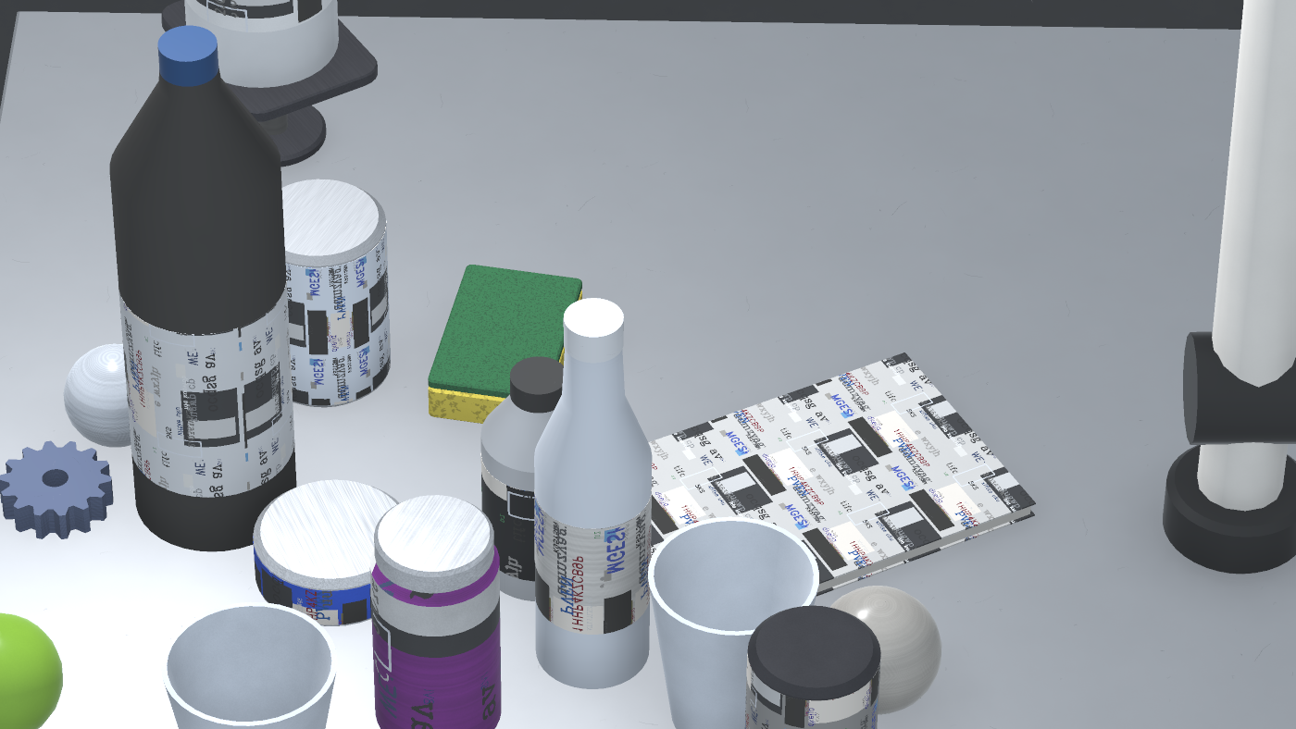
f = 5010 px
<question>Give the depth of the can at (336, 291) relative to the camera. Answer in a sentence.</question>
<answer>I'd say 2.73 m.</answer>
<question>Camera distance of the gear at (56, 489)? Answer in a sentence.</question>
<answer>Its depth is about 2.71 m.</answer>
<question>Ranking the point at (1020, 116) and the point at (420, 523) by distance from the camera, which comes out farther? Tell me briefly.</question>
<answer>The point at (1020, 116), I'd say.</answer>
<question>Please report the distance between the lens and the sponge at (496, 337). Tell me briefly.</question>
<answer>Roughly 2.79 m.</answer>
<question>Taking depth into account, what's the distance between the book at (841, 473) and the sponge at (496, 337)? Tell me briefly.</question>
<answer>About 0.21 m, straight-line.</answer>
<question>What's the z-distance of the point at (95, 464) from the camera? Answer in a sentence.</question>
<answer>The point at (95, 464) sits about 2.72 m away.</answer>
